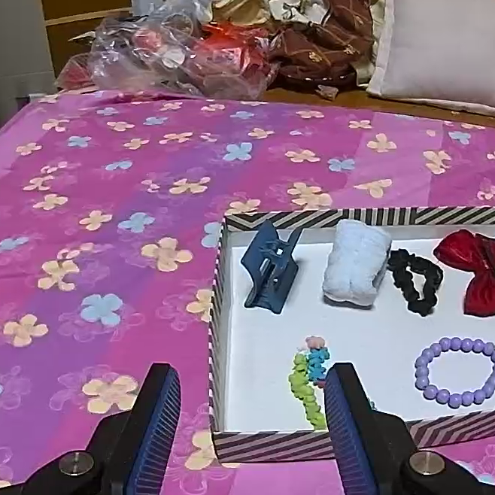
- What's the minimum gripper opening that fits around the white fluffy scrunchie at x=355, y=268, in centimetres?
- 4.7 cm
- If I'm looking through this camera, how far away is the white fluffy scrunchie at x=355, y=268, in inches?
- 13.7 in
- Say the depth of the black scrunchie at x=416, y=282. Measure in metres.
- 0.381 m
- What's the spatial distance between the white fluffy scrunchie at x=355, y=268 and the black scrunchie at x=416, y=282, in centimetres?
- 7.2 cm
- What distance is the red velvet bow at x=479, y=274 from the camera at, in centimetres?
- 36.4 cm
